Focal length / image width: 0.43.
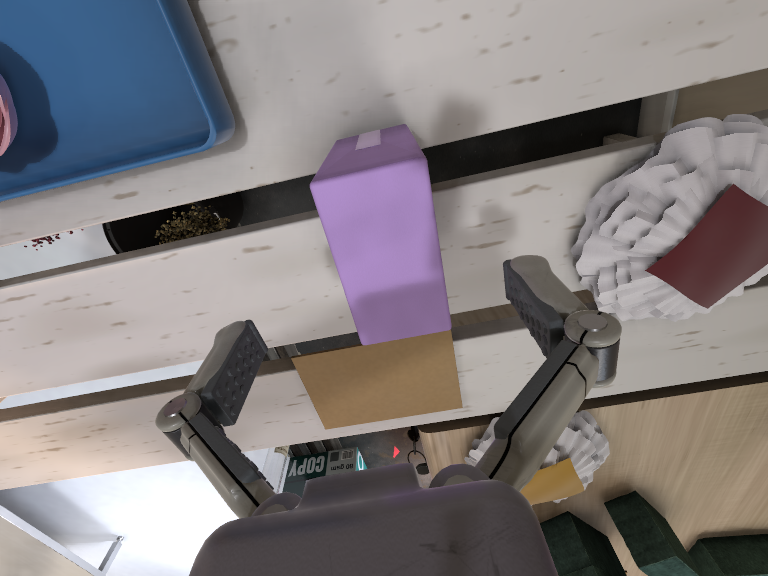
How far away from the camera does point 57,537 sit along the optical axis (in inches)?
77.97

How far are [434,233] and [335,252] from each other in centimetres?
4.1

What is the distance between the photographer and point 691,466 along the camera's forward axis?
0.41m

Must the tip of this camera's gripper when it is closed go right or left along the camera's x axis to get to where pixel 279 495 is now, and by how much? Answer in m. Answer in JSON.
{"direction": "left", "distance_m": 0.018}

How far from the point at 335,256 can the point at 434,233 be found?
0.137 ft

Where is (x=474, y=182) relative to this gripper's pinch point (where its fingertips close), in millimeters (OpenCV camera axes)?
(62, -76, 102)

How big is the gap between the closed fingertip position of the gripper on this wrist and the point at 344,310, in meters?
0.16

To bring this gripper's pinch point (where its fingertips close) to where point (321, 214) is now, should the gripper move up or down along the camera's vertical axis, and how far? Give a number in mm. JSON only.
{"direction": "up", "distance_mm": 35}

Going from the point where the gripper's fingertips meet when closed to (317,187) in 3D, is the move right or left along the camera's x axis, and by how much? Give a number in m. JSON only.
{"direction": "left", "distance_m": 0.022}

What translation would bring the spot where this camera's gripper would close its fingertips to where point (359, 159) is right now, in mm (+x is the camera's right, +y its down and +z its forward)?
(-8, -60, 15)

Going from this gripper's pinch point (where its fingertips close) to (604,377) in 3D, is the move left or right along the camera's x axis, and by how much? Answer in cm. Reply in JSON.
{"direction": "right", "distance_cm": 5.6}

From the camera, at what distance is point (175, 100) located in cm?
20.0

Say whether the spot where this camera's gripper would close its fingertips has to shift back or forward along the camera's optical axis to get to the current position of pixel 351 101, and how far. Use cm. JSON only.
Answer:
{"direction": "forward", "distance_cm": 7.5}

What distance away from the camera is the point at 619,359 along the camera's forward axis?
315 mm

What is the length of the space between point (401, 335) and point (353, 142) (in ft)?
0.35

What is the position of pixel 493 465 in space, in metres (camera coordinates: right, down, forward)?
(0.021, 0.034, 0.067)

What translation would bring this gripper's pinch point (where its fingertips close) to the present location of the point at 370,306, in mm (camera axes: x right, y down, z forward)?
(-4, 2, 30)

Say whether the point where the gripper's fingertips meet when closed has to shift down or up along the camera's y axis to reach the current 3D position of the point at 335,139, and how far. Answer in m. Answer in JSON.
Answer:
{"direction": "up", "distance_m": 0.098}

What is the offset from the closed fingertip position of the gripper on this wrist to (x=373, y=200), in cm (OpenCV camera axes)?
(-0.2, -4.0, 0.4)

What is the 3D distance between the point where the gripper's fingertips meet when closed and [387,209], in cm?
3.8
